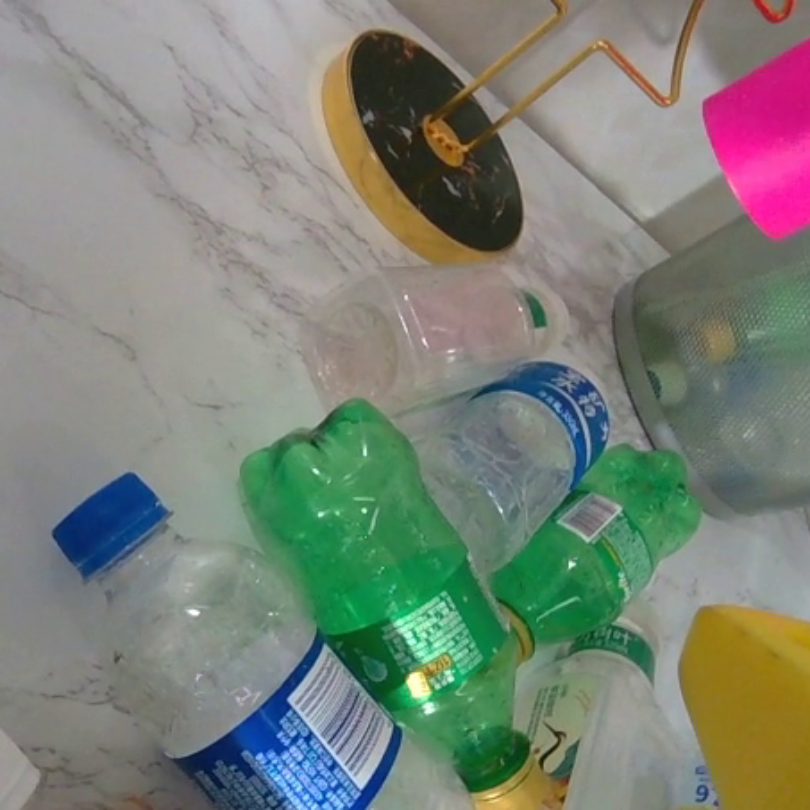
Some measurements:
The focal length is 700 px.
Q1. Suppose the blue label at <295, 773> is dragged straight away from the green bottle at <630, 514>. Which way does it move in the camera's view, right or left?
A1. Left.

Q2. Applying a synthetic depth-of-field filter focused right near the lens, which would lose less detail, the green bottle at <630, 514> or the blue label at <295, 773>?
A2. The blue label.

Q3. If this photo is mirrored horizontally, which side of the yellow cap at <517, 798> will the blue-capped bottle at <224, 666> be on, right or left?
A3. Right.

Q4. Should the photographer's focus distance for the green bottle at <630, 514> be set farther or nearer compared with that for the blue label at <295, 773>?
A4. Farther.

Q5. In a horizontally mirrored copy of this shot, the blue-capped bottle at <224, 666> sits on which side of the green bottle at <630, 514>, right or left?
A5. Right.

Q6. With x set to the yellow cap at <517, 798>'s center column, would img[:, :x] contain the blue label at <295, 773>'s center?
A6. Yes.

